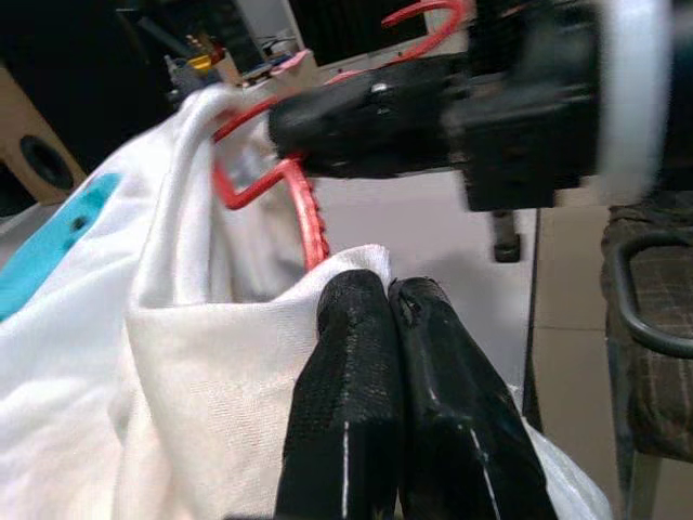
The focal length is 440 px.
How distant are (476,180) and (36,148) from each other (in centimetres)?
91.9

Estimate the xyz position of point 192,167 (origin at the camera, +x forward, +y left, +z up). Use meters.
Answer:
(0.157, 0.056, 0.033)

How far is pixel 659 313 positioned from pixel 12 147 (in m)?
1.100

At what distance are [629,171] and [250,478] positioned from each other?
106 mm

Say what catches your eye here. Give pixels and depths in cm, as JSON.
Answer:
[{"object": "white cloth", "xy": [270, 358], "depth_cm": 9.2}]

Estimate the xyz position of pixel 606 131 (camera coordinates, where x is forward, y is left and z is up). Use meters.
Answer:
(0.096, -0.058, 0.028)

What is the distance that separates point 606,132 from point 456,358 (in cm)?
6.7

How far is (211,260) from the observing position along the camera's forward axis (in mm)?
142

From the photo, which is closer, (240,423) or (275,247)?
(240,423)

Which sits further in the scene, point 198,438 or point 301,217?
point 301,217

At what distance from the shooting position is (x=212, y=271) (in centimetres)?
14.0

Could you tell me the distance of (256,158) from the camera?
18.6cm

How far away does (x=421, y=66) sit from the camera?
5.02 inches

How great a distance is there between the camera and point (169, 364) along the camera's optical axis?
0.314 ft

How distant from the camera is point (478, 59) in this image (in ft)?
0.394

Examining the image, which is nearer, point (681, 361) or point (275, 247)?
point (275, 247)

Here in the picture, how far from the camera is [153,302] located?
0.362 feet

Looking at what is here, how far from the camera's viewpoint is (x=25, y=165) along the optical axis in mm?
830
